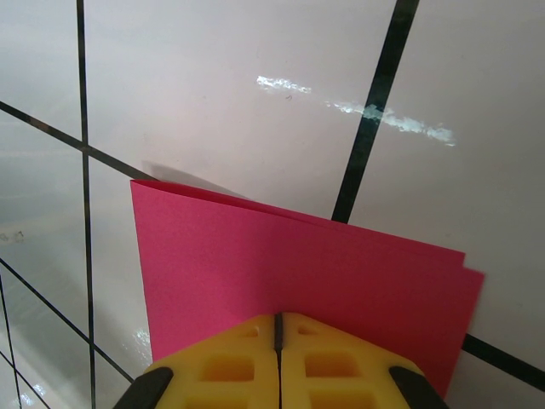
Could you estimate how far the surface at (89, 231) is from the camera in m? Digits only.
0.138
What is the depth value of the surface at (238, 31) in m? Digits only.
0.078
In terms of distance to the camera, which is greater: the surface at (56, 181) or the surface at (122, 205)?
surface at (56, 181)
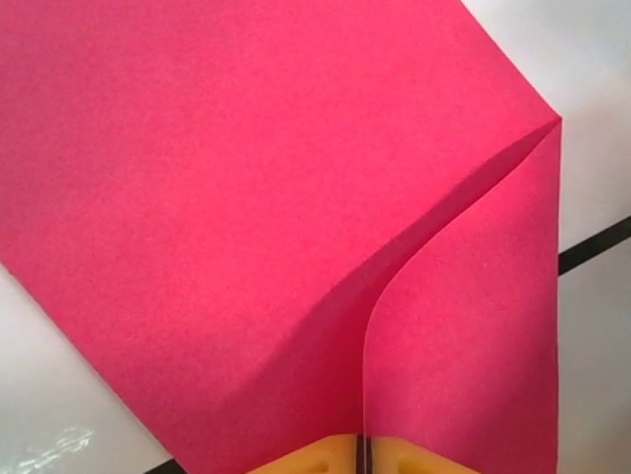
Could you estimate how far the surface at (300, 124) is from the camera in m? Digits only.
0.106
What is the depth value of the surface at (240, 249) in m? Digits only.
0.099
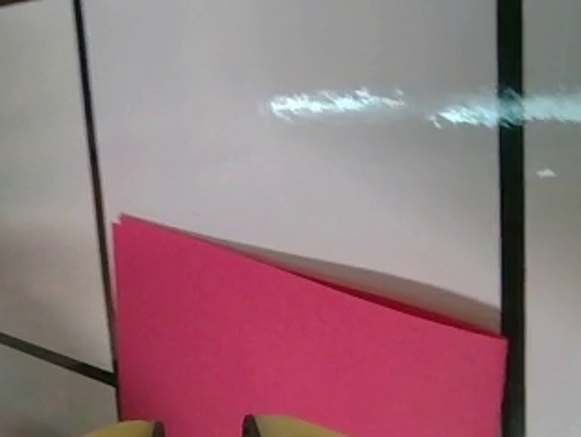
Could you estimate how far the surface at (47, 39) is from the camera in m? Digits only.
0.174
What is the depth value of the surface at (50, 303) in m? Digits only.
0.198
